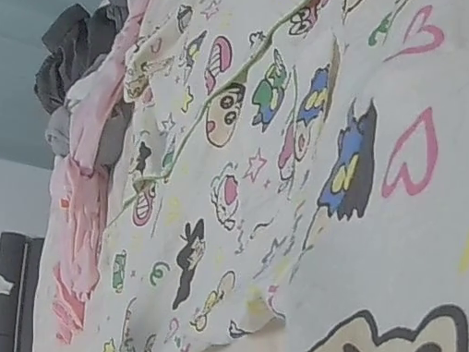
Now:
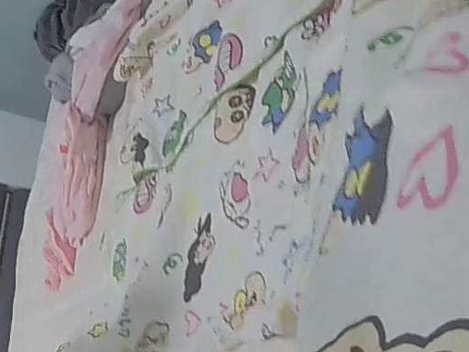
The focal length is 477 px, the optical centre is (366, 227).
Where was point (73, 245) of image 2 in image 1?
[81, 299]
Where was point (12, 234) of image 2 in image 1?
[30, 283]
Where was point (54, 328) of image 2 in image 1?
out of view
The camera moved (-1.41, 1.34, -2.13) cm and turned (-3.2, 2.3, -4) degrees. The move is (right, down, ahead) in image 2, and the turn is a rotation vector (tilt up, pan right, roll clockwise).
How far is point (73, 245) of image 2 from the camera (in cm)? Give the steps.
Same point in image 1: (81, 299)
Lens distortion: too large to triangulate
Estimated depth ≈ 64.9 cm
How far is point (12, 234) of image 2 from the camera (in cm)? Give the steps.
Same point in image 1: (30, 283)
Lens distortion: too large to triangulate
Estimated depth ≈ 224.2 cm
